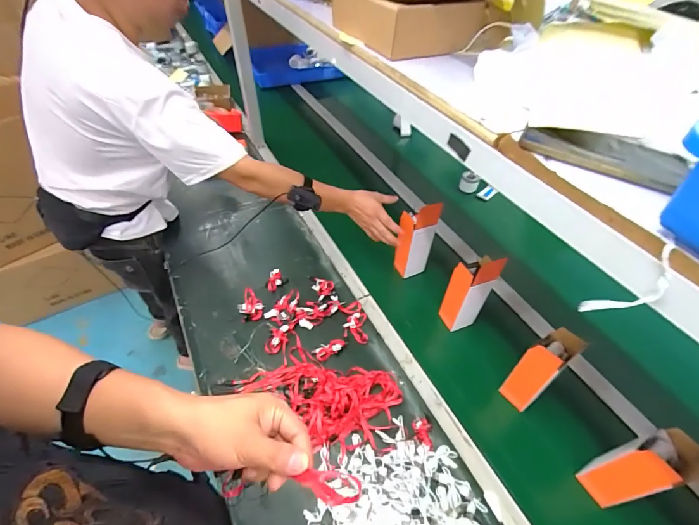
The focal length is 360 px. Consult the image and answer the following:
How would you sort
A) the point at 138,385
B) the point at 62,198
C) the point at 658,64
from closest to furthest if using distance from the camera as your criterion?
the point at 138,385, the point at 658,64, the point at 62,198

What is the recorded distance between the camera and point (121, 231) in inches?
37.40

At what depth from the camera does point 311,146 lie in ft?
5.89

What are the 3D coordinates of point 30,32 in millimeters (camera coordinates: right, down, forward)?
(-631, -454, 707)

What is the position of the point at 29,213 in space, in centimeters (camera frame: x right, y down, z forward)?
(-125.6, -19.3, 140.4)

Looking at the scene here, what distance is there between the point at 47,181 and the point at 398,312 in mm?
966

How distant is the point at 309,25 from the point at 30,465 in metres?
0.84

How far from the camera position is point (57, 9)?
686 mm

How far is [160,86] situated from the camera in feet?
2.23

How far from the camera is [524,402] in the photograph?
71.8 centimetres

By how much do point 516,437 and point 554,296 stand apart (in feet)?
1.32

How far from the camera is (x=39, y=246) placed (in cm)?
147.1

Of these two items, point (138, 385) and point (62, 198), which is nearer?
point (138, 385)

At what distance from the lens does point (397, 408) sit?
731 millimetres

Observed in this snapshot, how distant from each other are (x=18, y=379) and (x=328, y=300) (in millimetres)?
630

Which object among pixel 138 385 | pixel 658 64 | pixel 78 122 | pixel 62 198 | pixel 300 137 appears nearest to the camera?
pixel 138 385

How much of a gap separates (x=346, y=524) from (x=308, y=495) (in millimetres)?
86

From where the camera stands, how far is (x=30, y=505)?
237 mm

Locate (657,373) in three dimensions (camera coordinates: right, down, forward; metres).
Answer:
(0.756, 0.273, 0.878)

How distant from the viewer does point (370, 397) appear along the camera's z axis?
747 millimetres

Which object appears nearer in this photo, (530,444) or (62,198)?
(530,444)

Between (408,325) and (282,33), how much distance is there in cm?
161.8

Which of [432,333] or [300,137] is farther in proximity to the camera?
[300,137]
